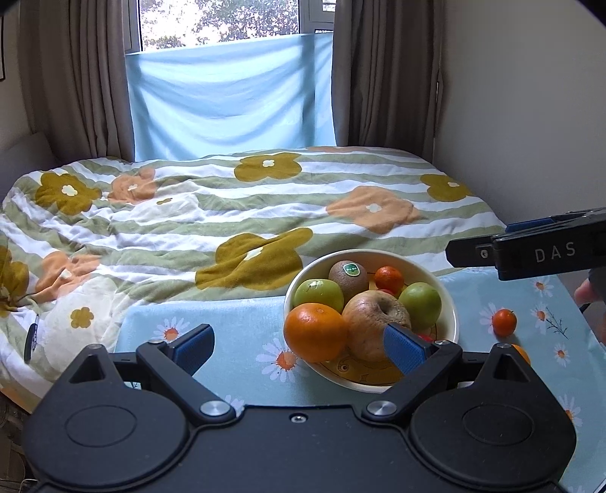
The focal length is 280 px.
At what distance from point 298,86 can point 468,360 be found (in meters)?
1.560

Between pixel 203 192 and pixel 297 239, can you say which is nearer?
pixel 297 239

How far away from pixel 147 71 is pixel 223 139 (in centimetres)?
60.7

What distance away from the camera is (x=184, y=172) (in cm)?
103.0

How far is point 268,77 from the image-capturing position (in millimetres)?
1243

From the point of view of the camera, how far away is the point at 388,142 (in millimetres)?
1382

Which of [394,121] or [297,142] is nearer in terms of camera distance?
[394,121]

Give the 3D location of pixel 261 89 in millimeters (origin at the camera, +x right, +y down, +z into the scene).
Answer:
(-196, -914, 1277)

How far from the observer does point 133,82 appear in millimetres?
1083

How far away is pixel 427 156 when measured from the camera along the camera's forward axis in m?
1.361

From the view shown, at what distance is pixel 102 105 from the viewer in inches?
39.98

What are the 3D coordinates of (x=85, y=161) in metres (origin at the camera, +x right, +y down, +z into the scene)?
(-1.073, -0.511, 1.057)

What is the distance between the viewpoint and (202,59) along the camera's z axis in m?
1.115

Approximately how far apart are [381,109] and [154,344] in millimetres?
1537

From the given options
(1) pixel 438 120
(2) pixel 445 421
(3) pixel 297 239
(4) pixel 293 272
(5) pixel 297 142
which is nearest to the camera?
(2) pixel 445 421

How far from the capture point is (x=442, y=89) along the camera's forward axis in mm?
1096

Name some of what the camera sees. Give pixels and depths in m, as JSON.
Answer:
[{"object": "bowl", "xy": [451, 303], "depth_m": 0.298}, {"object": "tablecloth", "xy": [235, 314], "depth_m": 0.340}]

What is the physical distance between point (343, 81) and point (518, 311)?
130.0cm
